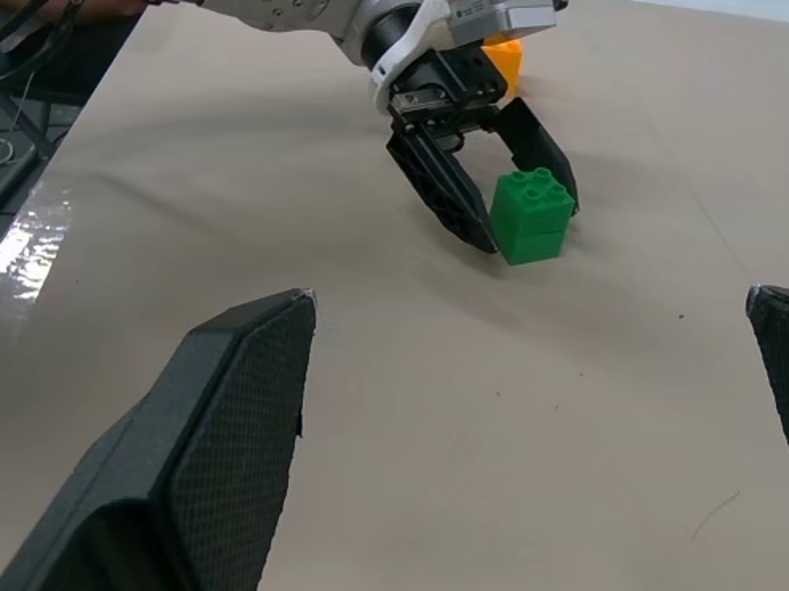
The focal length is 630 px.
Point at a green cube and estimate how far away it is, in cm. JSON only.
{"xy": [533, 207], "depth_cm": 31.7}
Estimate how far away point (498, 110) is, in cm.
34.6
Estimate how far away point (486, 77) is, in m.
0.322
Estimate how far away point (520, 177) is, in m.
0.331
